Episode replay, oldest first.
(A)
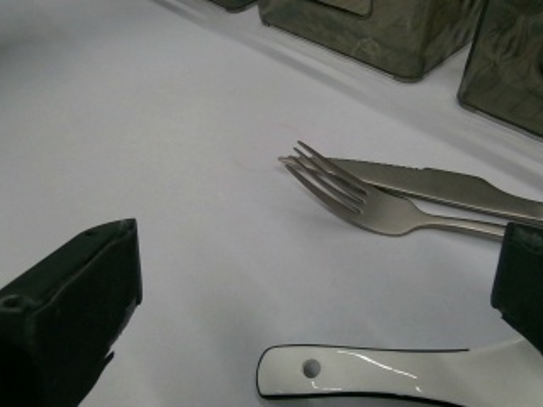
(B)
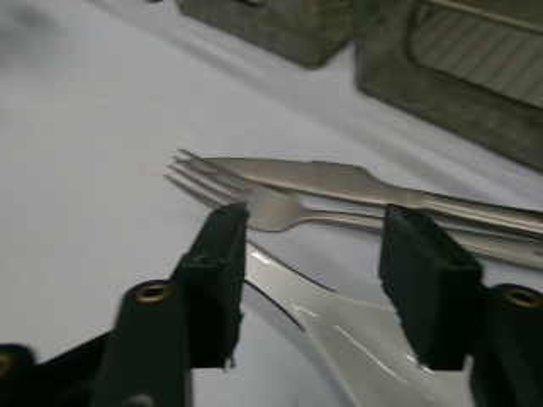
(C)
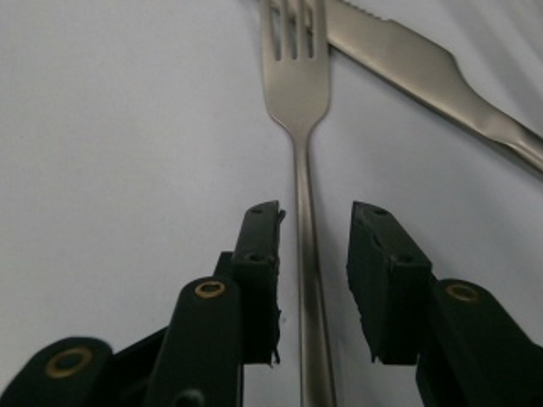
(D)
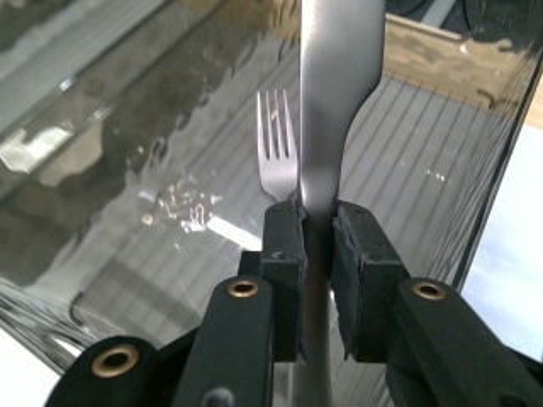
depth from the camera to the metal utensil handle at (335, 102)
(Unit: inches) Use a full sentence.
The metal utensil handle at (335, 102) appears at a camera distance of 3.6 in.
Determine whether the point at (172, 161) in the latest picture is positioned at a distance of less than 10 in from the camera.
Yes.
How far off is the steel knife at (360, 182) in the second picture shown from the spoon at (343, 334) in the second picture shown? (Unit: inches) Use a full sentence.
The vector from the spoon at (343, 334) in the second picture shown to the steel knife at (360, 182) in the second picture shown has a length of 2.7 in.
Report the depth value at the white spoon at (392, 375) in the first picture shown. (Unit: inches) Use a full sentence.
Looking through the camera, the white spoon at (392, 375) in the first picture shown is about 4.8 in away.
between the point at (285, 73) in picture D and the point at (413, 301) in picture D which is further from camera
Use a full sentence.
Comparing the point at (285, 73) in picture D with the point at (413, 301) in picture D, the object at greater depth is the point at (285, 73) in picture D.
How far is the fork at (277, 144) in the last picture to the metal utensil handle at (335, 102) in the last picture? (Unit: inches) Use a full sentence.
From the fork at (277, 144) in the last picture to the metal utensil handle at (335, 102) in the last picture it is 5.5 in.
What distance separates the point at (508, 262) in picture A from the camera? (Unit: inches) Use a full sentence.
The point at (508, 262) in picture A lies at roughly 3.1 in from the camera.
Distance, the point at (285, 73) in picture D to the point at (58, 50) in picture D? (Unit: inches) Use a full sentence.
The 3D distance between the point at (285, 73) in picture D and the point at (58, 50) in picture D comes to 7.3 in.
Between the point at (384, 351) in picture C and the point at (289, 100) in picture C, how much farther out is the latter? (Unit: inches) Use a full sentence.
The point at (289, 100) in picture C sits deeper in the scene than the point at (384, 351) in picture C, by 2.2 in.
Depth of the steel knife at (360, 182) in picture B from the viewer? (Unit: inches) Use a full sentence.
In camera coordinates, the steel knife at (360, 182) in picture B has a depth of 6.7 in.
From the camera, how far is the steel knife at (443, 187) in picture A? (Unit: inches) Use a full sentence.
Along the camera's viewing axis, the steel knife at (443, 187) in picture A is 6.6 in out.
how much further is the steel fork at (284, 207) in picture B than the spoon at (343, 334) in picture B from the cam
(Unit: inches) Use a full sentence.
The extra depth of the steel fork at (284, 207) in picture B over the spoon at (343, 334) in picture B is 1.4 in.
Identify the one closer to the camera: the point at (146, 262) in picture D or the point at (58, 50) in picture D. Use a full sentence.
From the camera's viewpoint, the closer of the point at (146, 262) in picture D and the point at (58, 50) in picture D is the point at (146, 262) in picture D.
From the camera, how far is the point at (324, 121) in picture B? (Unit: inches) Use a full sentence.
Seen from the camera, the point at (324, 121) in picture B lies at a depth of 7.8 in.
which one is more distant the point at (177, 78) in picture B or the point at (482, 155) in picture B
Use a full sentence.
Depth comparison of the point at (177, 78) in picture B and the point at (482, 155) in picture B: the farther is the point at (177, 78) in picture B.
